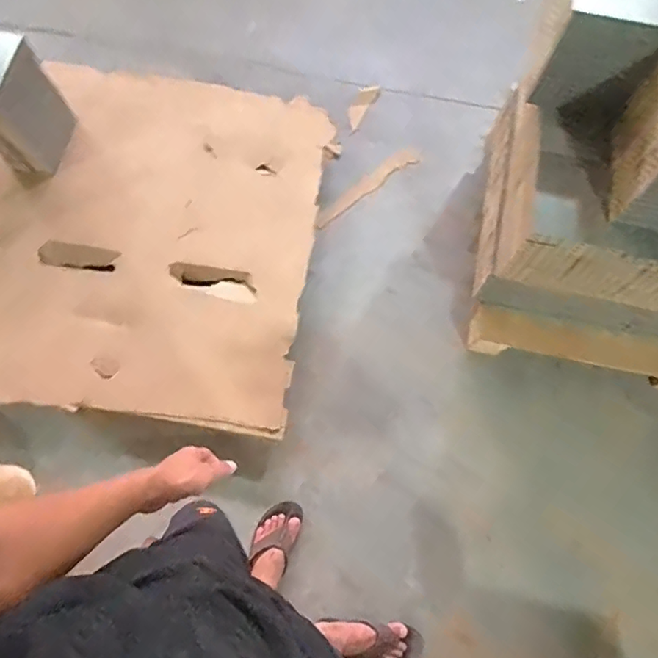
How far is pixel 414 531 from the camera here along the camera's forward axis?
1.309m

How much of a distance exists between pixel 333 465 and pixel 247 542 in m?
0.286

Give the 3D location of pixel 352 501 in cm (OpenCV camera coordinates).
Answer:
(5.9, 44.0, 130.8)

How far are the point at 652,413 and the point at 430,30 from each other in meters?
1.780

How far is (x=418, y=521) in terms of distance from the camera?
1313mm

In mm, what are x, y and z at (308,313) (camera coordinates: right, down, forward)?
(-58, -42, 1423)

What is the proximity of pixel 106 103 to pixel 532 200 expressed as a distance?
130.0cm

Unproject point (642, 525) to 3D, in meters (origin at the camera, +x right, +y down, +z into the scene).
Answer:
(0.889, 0.557, 1.451)

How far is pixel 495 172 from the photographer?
137.4cm

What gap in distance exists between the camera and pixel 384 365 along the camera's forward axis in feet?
4.369

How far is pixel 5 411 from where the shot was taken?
4.598 ft

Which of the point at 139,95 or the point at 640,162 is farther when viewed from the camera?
the point at 139,95

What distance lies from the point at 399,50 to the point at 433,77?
0.639ft

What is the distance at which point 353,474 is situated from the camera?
1319 millimetres

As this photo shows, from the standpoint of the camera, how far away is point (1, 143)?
1.414 m

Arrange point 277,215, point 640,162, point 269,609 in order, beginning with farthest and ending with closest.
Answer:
point 277,215 > point 640,162 > point 269,609

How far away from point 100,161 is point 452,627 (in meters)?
1.604

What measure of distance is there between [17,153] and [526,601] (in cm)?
180.8

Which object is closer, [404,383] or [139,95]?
[404,383]

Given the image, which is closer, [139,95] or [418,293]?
[418,293]

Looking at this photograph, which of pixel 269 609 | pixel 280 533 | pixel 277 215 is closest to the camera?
pixel 269 609

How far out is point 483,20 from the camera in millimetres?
2141

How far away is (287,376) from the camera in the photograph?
1.345 meters
